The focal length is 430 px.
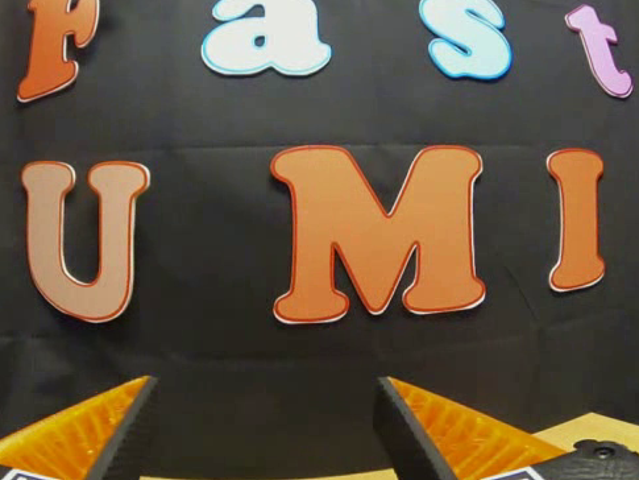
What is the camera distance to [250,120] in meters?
0.665

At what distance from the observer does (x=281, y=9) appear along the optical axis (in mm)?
684

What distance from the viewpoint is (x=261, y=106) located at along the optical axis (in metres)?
0.667

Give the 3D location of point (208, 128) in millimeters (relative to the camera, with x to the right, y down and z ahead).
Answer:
(-181, -209, 657)

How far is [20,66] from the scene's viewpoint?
64.5cm

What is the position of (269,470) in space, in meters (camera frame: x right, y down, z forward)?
(-0.079, 0.506, 0.699)

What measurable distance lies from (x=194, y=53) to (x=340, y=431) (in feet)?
2.738

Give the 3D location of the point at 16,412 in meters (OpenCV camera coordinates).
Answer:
(-0.596, 0.425, 0.632)

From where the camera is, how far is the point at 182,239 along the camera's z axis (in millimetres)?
645

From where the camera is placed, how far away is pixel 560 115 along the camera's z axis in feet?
2.496

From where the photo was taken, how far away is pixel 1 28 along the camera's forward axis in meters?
0.619

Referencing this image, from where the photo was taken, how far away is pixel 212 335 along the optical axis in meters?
0.661

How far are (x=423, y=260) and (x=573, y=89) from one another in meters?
0.574

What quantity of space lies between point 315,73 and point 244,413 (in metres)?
0.689

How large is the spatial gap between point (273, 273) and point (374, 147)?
0.294 m

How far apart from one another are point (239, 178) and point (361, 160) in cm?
20.8

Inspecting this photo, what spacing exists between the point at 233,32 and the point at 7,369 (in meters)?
0.870

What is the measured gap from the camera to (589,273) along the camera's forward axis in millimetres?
783
